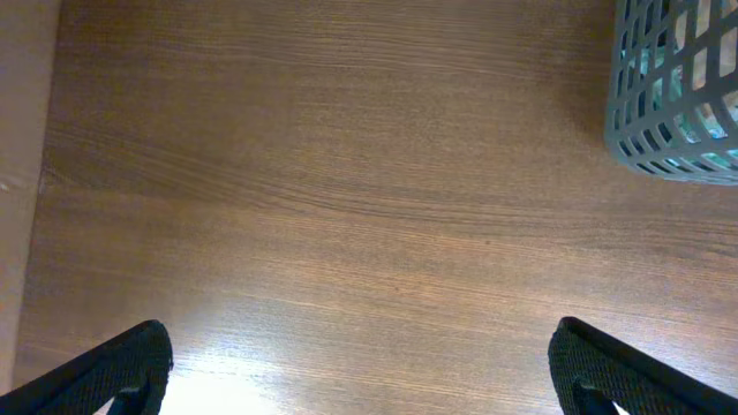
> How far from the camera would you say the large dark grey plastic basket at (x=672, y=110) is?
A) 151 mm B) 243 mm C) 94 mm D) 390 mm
B
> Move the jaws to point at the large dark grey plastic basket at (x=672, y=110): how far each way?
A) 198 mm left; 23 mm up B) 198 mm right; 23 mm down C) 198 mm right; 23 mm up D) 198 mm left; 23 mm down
C
